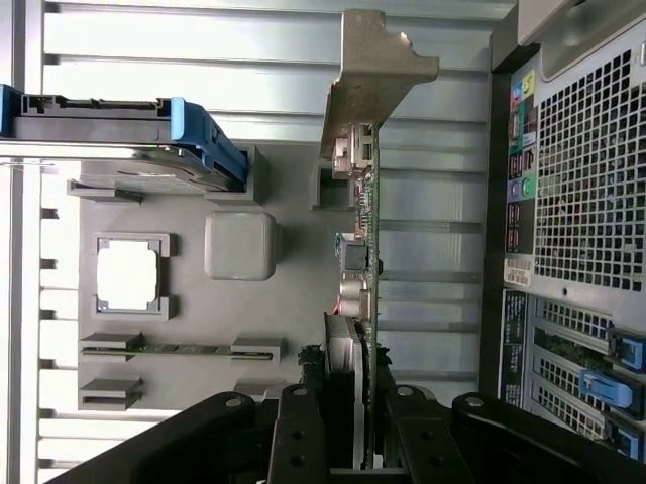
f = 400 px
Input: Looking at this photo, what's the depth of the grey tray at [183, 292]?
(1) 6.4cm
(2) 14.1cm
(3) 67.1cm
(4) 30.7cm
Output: (4)
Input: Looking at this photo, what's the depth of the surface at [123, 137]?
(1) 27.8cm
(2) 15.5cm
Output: (2)
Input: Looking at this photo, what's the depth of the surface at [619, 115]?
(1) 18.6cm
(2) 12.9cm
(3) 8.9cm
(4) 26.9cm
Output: (1)
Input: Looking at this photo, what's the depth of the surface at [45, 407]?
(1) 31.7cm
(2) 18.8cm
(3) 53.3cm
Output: (1)
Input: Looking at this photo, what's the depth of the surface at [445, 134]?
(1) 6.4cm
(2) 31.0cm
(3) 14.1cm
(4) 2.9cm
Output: (2)
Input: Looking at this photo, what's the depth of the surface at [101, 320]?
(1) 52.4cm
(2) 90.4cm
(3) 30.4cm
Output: (3)
